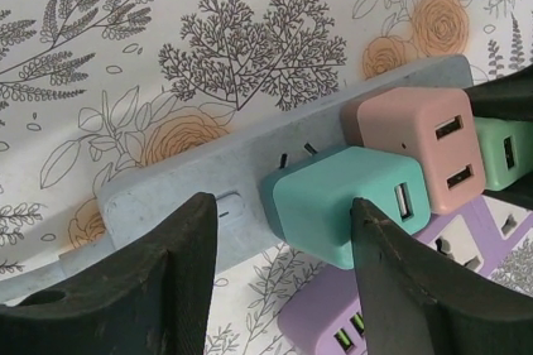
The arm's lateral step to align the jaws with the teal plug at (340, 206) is 1.7 centimetres right.
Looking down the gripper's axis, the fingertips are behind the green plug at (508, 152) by 3.3 centimetres.
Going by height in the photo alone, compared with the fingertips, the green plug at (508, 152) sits higher.
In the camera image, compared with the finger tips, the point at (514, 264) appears lower.
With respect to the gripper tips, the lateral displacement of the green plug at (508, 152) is 8.3 centimetres right.
